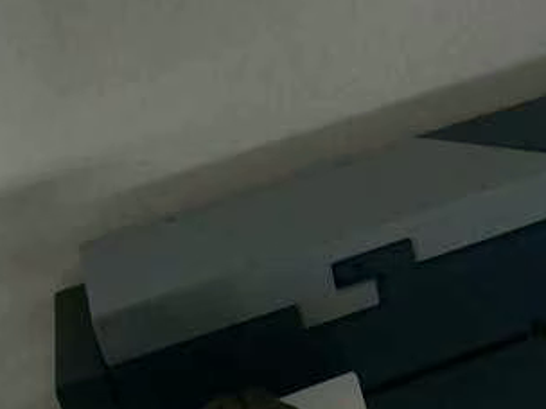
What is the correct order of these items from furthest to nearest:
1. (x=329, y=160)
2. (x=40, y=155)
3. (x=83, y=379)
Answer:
1. (x=329, y=160)
2. (x=40, y=155)
3. (x=83, y=379)

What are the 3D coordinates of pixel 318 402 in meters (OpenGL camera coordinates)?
(0.009, -0.038, -0.148)

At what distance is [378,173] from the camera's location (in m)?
0.196

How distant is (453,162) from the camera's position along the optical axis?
184 mm

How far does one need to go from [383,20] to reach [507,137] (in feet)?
0.195

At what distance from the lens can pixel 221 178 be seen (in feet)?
0.746

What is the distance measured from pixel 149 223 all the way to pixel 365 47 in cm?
8.0

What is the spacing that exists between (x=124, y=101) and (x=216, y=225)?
0.178ft

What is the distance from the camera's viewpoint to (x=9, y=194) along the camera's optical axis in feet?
0.695

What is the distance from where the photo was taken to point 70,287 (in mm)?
210

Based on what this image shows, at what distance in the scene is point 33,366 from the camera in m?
0.219

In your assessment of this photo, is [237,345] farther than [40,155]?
No

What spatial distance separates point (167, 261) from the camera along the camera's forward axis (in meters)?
0.162

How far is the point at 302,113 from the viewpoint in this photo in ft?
0.760

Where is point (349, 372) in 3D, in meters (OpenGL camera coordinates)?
(0.015, -0.033, -0.151)

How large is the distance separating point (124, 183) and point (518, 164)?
10.6 cm

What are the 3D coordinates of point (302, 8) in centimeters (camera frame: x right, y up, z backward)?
(0.8, 5.5, -22.8)

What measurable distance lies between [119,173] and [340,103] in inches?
2.65

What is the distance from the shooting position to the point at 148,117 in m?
0.220

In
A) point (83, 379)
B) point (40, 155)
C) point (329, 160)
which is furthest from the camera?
point (329, 160)

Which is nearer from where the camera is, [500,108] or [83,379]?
[83,379]

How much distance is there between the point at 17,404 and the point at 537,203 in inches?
5.99
